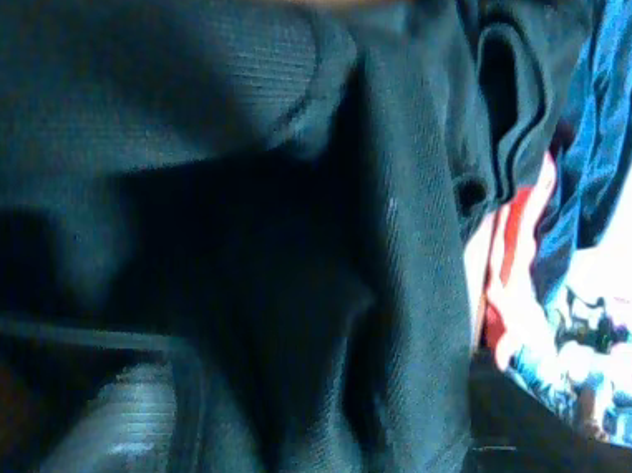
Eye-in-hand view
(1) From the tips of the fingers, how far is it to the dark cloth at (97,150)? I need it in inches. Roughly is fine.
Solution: Estimated at 2 inches.
